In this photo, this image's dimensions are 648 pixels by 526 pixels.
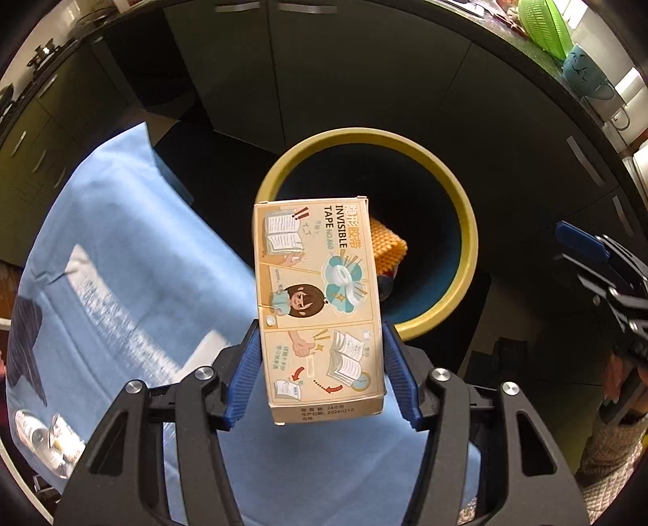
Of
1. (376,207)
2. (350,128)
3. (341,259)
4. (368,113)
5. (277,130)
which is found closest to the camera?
(341,259)

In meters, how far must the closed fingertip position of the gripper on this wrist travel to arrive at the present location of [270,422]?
0.080

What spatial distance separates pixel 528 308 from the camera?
2.842 feet

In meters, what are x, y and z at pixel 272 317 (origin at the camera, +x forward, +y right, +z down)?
(0.103, -0.021, 0.022)

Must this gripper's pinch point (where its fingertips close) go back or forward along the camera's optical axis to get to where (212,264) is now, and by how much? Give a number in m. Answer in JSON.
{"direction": "forward", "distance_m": 0.036}

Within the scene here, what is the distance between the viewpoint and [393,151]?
263 millimetres

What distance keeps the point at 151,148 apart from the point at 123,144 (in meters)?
0.043

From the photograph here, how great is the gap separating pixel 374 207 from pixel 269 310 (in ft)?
0.952

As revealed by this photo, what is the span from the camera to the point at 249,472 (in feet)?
0.426

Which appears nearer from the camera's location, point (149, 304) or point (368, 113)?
point (149, 304)

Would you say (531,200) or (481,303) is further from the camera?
(481,303)

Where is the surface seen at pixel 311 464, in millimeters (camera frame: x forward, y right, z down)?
(134, -7, 141)

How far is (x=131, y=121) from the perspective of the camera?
1.024 m

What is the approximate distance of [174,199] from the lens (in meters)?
0.209

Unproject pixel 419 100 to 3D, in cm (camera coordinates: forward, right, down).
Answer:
(39.4, 19.7, -33.1)

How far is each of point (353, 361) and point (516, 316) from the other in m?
1.180

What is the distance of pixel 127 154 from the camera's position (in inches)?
7.94

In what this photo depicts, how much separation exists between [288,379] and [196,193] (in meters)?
1.027

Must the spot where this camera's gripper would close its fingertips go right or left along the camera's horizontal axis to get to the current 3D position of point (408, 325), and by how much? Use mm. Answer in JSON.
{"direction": "right", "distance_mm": 75}

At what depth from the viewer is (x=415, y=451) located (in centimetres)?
13.7

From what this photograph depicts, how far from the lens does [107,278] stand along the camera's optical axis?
15.4 centimetres

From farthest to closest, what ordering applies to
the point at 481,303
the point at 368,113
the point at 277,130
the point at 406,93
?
the point at 481,303, the point at 277,130, the point at 368,113, the point at 406,93

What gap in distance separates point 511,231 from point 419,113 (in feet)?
1.414

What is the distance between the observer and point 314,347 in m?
0.100

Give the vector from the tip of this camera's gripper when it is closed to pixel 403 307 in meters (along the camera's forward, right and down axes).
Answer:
(0.136, 0.092, 0.012)

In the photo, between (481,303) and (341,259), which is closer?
(341,259)

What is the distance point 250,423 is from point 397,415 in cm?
10.1
